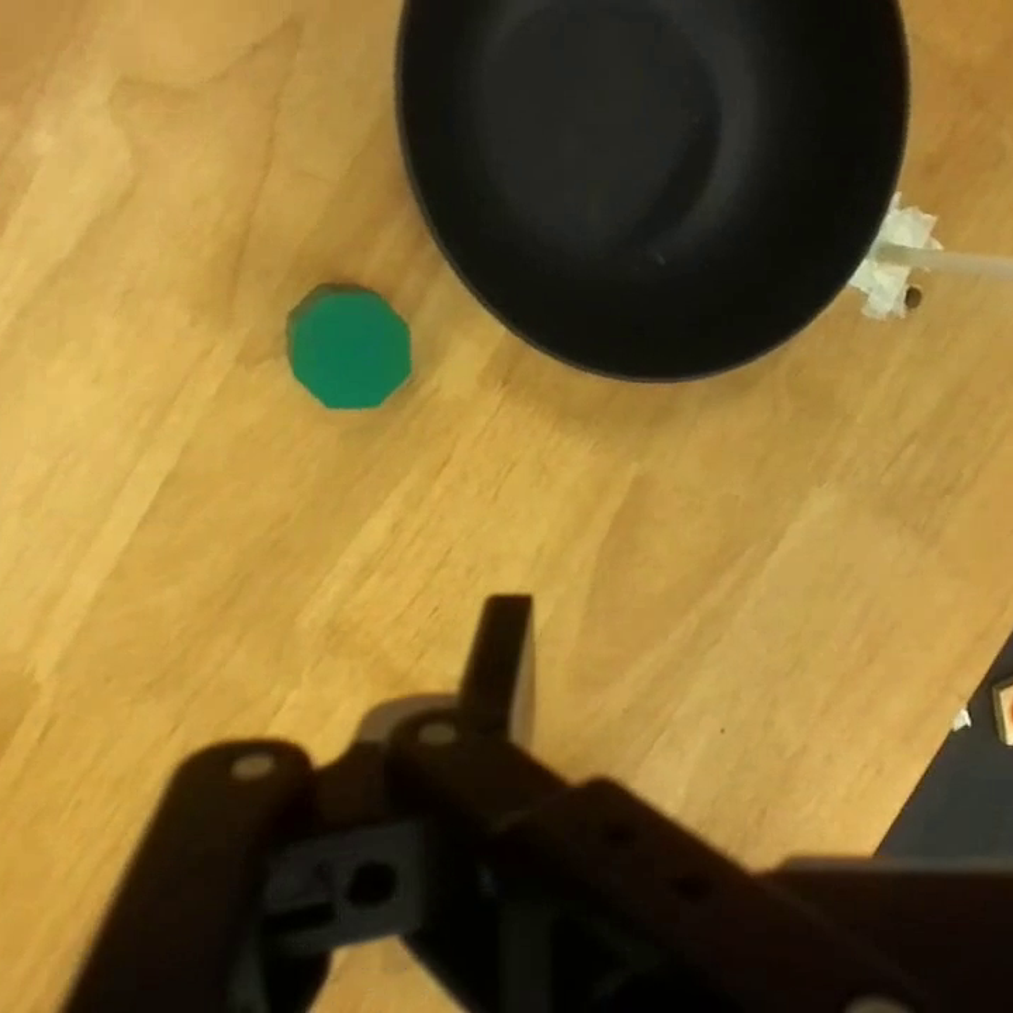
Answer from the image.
(1) how wide the green block @ (x=349, y=332) is? Round it.
Solution: It's about 0.04m across.
(2) Roughly how far is the green block @ (x=349, y=332) from the black bowl @ (x=656, y=138) in the actual scene? Round it.
Solution: Around 0.14m, point to point.
(3) So which is further, the green block @ (x=349, y=332) or the black bowl @ (x=656, y=138)?
Solution: Farther: the black bowl
